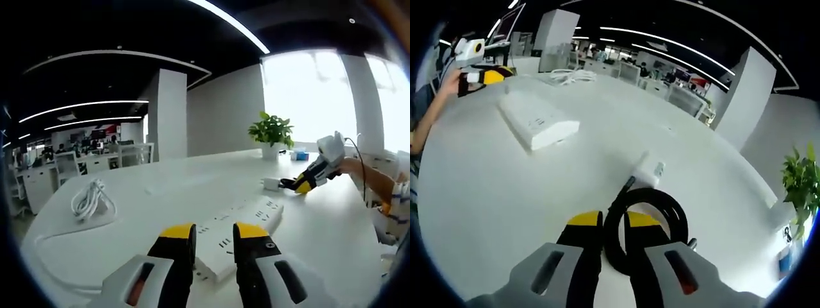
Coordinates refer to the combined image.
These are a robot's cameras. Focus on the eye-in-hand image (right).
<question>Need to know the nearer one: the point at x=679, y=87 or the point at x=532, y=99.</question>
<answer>The point at x=532, y=99.</answer>
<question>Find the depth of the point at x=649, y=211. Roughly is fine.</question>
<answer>Approximately 152 mm.</answer>
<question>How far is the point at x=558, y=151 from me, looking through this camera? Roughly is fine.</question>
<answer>Approximately 197 mm.</answer>
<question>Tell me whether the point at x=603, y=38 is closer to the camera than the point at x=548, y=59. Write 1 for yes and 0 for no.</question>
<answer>0</answer>
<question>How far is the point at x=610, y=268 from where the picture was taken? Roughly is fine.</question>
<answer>Approximately 94 mm.</answer>
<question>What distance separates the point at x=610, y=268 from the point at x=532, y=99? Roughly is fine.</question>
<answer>Approximately 320 mm.</answer>
